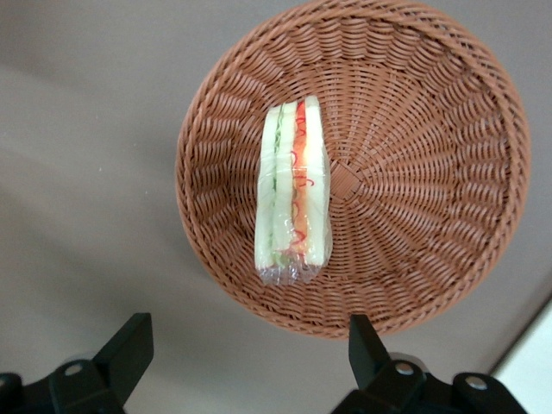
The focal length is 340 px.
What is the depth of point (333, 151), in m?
0.311
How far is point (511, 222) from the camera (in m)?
0.277
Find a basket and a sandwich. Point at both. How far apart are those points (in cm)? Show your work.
Basket: pixel (430, 111), depth ≈ 29.9 cm
Sandwich: pixel (292, 192), depth ≈ 23.9 cm
Offset across the image ≈ 14.8 cm
Depth offset = 29.9 - 23.9 = 6.0 cm
Total distance = √(offset across the image² + depth offset²) = √(14.8² + 6.0²) = 16.0 cm
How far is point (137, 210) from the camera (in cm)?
35.8
